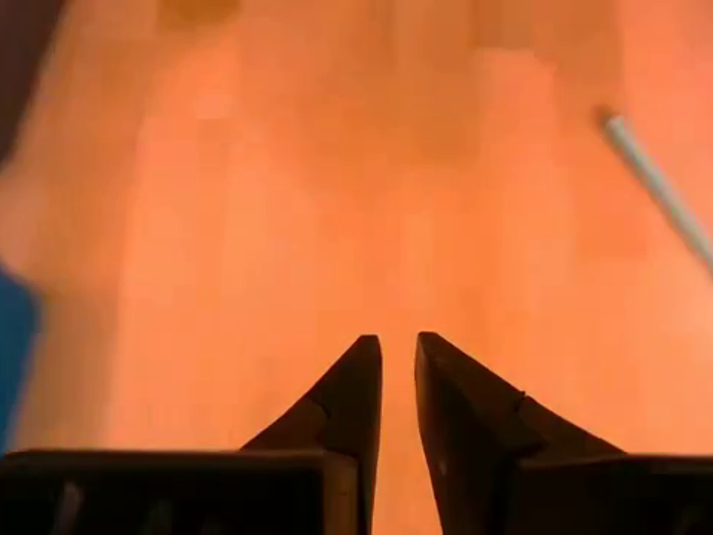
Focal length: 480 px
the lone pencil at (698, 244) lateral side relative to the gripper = right
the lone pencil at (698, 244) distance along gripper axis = 0.16 metres
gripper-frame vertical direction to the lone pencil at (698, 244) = down
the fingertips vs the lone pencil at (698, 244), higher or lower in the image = lower
